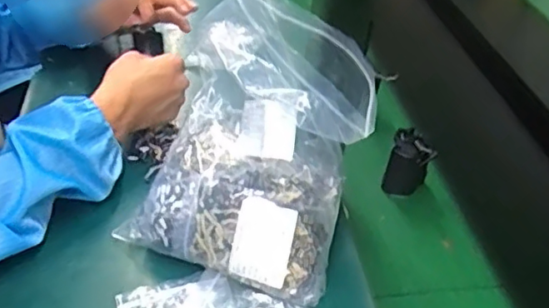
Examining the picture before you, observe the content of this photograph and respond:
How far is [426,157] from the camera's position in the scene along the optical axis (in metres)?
0.634

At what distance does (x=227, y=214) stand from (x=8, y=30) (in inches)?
18.88

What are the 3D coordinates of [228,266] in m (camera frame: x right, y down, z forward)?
(-0.040, 0.099, 0.522)

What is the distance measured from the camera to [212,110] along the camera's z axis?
56.8cm

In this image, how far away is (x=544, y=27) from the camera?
1.279 m

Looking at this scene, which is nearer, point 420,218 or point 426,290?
point 426,290

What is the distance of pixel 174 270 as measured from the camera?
55.0 cm

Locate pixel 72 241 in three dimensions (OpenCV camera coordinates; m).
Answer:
(-0.195, 0.084, 0.574)

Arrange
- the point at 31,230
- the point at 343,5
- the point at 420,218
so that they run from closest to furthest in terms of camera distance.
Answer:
the point at 343,5, the point at 31,230, the point at 420,218

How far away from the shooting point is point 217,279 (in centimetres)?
52.8

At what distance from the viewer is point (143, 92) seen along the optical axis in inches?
24.84

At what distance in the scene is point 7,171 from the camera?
554 millimetres

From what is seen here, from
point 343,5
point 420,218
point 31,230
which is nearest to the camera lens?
point 343,5

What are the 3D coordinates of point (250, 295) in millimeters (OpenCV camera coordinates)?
(-21, 124, 522)

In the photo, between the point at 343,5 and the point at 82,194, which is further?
the point at 82,194

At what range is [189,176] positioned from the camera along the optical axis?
1.748ft

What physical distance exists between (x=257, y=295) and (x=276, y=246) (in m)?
0.046

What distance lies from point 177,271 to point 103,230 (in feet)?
0.293

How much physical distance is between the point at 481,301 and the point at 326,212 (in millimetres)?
169

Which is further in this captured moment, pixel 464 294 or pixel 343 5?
pixel 464 294

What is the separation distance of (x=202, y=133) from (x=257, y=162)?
7.2 centimetres

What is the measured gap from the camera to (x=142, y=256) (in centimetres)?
56.6

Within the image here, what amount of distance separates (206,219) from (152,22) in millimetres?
299
